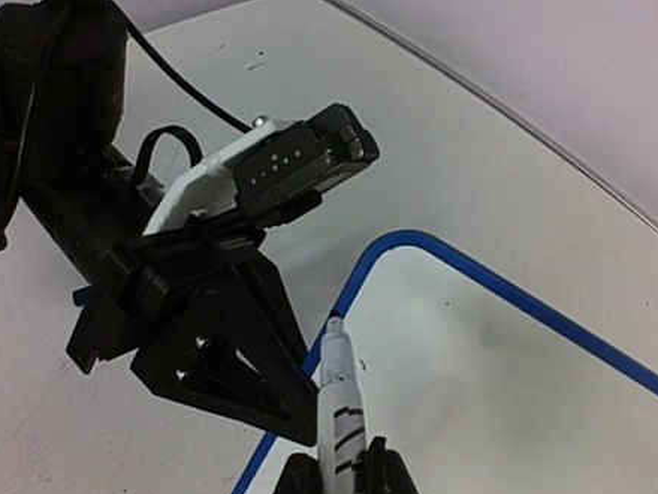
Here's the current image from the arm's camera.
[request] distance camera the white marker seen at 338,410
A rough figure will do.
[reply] In this image, the depth of the white marker seen at 338,410 is roughly 4in.
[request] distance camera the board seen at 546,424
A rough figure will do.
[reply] In this image, the depth of the board seen at 546,424 is roughly 6in.
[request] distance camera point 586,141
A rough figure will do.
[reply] In this image, the depth of point 586,141 is roughly 21in.
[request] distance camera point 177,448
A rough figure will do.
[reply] In this image, the depth of point 177,448 is roughly 12in.
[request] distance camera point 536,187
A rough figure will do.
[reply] In this image, the depth of point 536,187 is roughly 19in.
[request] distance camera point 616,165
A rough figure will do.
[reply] In this image, the depth of point 616,165 is roughly 21in.
